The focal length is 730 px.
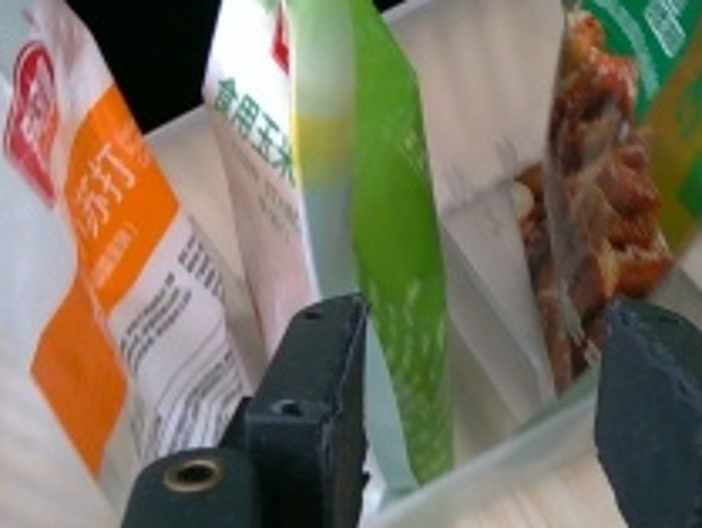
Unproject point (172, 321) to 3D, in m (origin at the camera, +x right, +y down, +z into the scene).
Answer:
(-0.051, 0.017, 0.215)

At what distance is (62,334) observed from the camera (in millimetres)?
149

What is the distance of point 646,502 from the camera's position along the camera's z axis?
0.267 ft

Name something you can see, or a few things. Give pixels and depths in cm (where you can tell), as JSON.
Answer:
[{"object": "light green snack pouch", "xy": [384, 200], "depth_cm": 18.3}, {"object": "orange band", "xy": [119, 206]}, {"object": "clear plastic bin", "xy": [522, 448]}]

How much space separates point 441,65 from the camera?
0.905 ft

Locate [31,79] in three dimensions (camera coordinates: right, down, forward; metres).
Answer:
(-0.064, -0.037, 0.156)

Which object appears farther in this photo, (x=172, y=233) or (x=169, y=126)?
(x=169, y=126)

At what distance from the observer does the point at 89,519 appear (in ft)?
0.763

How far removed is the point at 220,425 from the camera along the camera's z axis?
227 millimetres

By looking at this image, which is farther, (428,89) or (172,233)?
(428,89)

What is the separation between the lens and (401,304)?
19.2cm

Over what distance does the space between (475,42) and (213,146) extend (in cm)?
10.4

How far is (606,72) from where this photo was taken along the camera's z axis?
21.1cm

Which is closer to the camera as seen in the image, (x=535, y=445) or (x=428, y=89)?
(x=535, y=445)

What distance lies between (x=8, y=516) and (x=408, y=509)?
108 millimetres

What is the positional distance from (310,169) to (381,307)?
4.8 centimetres

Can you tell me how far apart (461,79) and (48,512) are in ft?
0.673

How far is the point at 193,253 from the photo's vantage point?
22.6 cm
